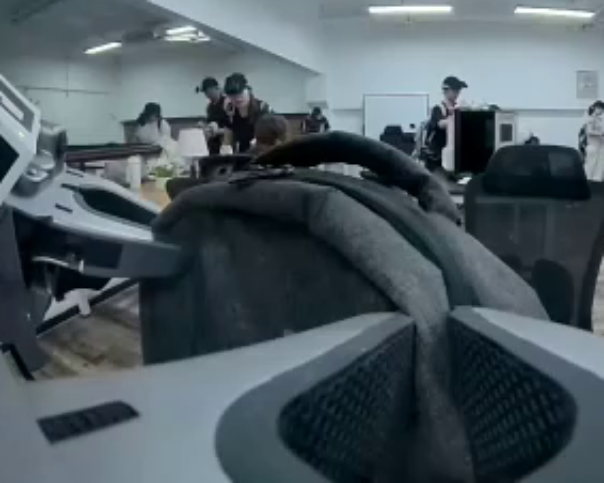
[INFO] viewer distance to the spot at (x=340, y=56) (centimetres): 556
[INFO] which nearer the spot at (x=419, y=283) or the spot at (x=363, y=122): spot at (x=419, y=283)
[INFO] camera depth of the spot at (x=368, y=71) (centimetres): 543
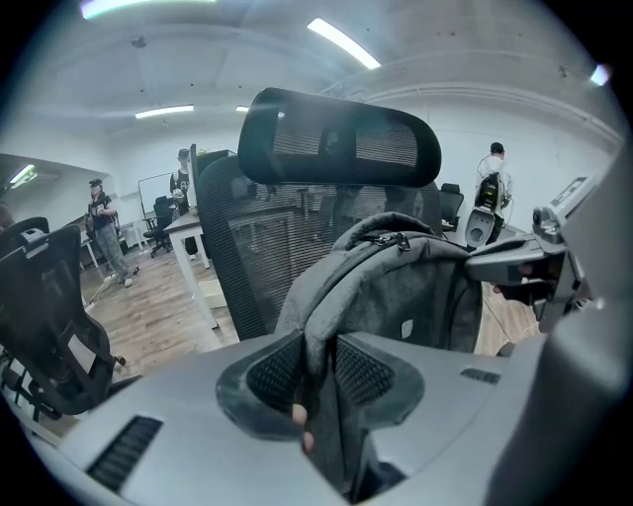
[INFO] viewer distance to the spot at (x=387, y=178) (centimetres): 25
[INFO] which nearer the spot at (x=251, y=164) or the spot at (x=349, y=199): spot at (x=251, y=164)
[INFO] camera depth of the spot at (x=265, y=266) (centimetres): 23
